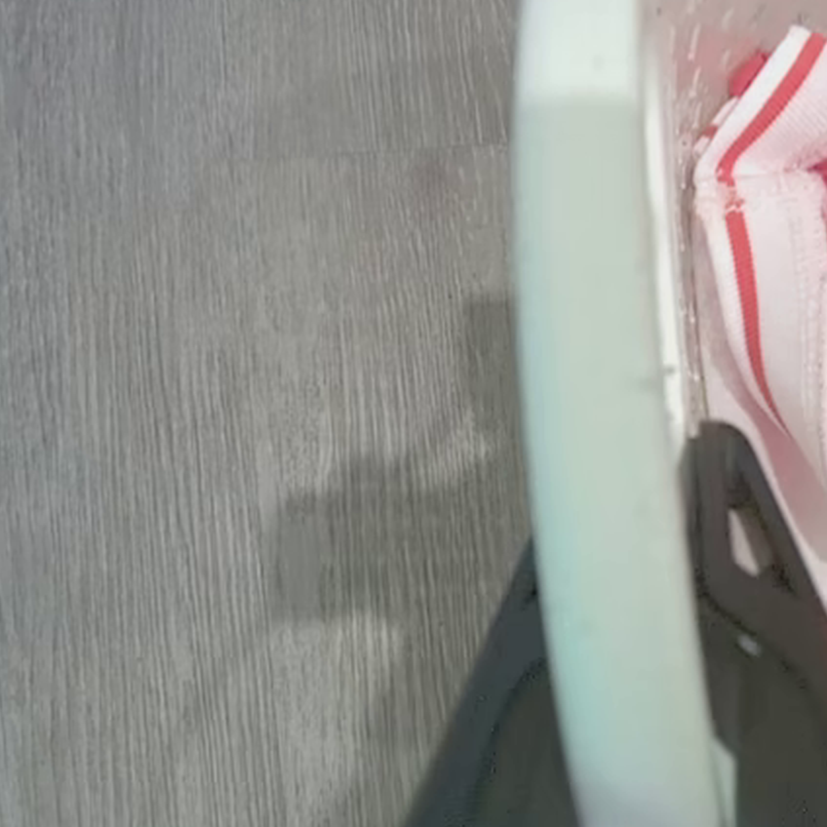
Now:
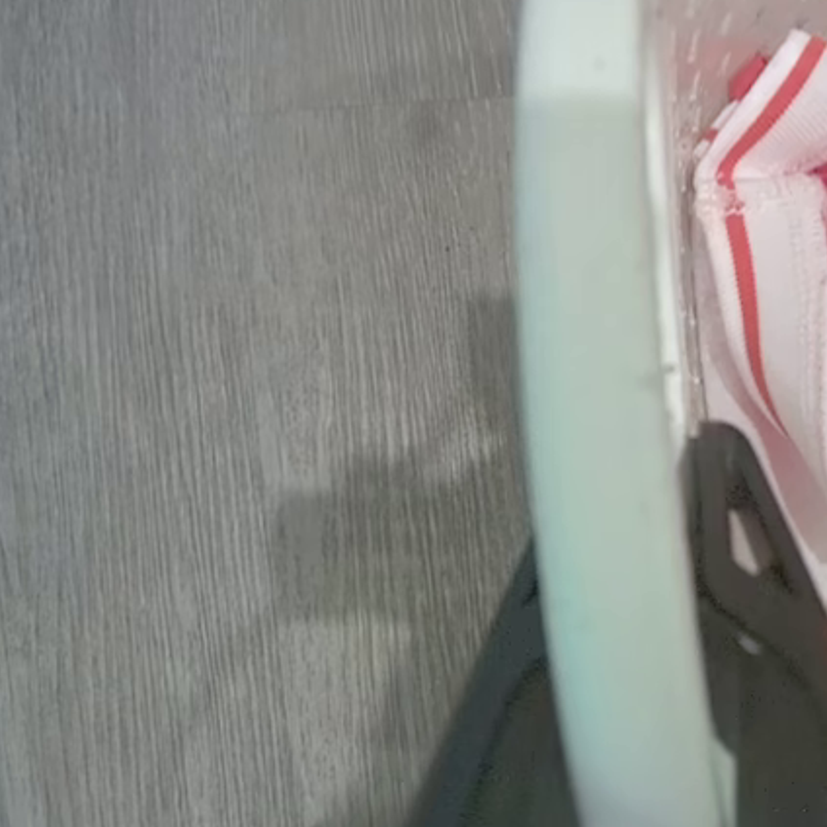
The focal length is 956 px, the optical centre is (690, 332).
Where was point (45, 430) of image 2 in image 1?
[43, 475]
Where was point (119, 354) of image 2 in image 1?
[118, 399]
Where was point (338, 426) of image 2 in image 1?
[337, 474]
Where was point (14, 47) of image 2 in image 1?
[17, 89]
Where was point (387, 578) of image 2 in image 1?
[384, 628]
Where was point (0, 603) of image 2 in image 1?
out of view
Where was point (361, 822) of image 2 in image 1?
out of view
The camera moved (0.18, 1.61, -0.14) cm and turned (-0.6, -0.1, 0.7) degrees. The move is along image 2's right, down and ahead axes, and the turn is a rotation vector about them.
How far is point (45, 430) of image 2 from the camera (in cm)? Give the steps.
Same point in image 1: (43, 475)
Lens distortion: too large to triangulate
Depth ~ 35.2 cm
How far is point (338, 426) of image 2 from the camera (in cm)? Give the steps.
Same point in image 1: (337, 474)
Lens distortion: small
With the camera's turn undone = (337, 474) rotated by (0.6, 0.1, -0.7) degrees = (341, 468)
Parallax in y = 468 - 426 = 42 px
Pixels from centre = 468 - 332 = 136 px
Depth = (focal length * move down - pixels from centre * move ahead) / parallax = (956 * 1.61 - 136 * (-0.14)) / 42 = (1539.16 - (-19.04)) / 42 = 1558.2 / 42 = 37.1 cm
